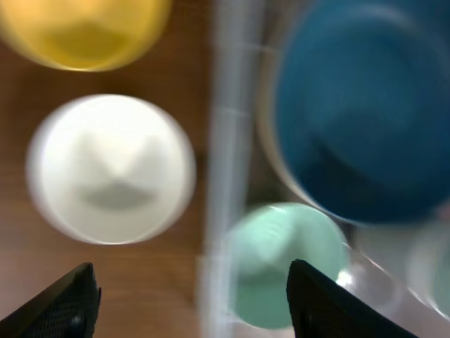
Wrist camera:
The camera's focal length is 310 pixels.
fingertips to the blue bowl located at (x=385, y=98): Right 18.0 cm, up 0.7 cm, forward 21.7 cm
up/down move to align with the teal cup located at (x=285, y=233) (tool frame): Down 12.4 cm
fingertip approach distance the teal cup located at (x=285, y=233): 18.2 cm
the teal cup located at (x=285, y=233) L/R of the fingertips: Right
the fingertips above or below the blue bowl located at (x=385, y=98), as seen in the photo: Below
